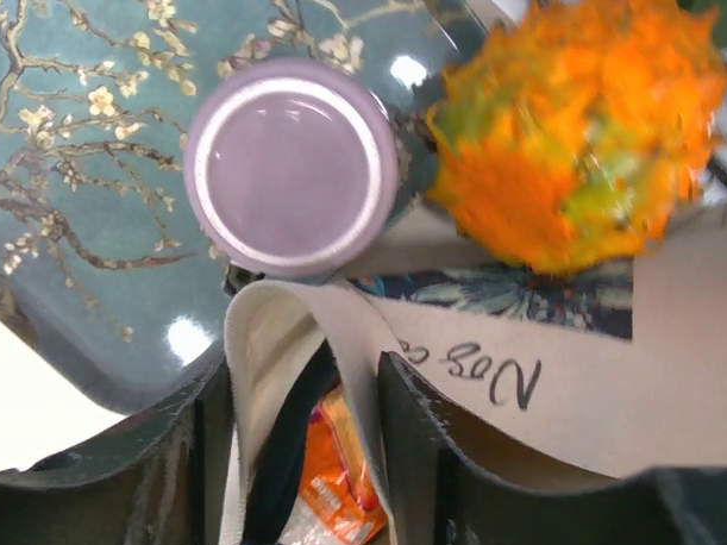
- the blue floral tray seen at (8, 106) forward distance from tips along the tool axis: 17.6 centimeters
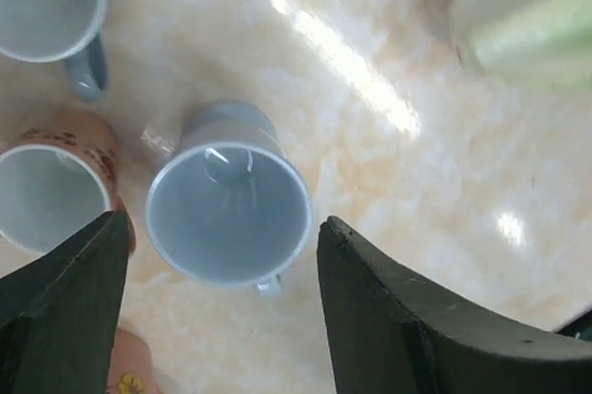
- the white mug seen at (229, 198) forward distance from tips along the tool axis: 11.8 centimeters
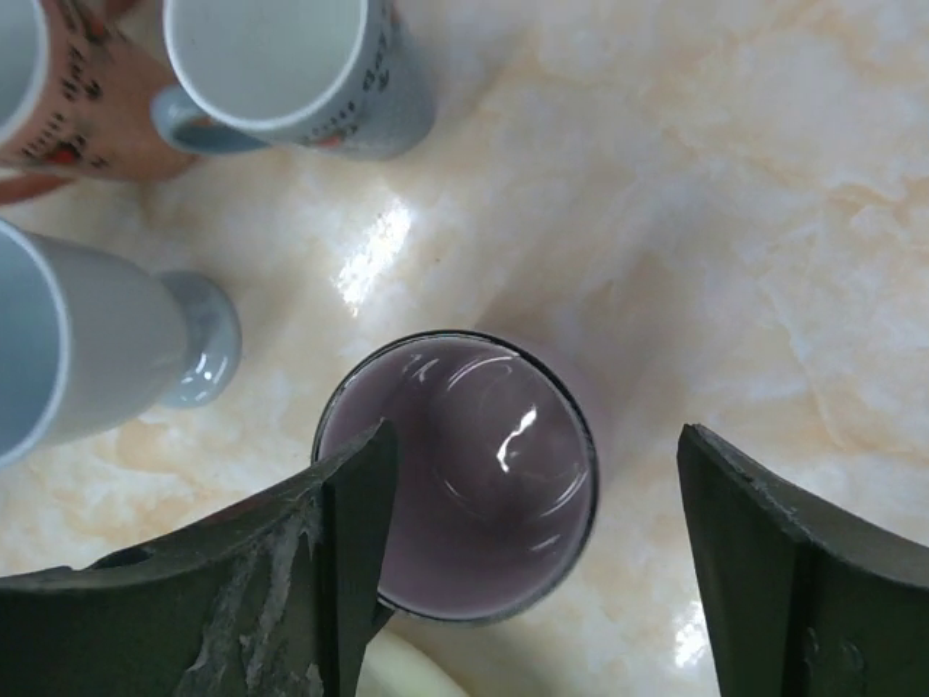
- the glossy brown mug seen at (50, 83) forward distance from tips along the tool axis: 11.8 centimeters
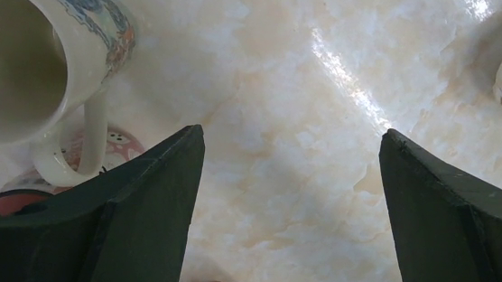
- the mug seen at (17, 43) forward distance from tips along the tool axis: 12.6 centimeters
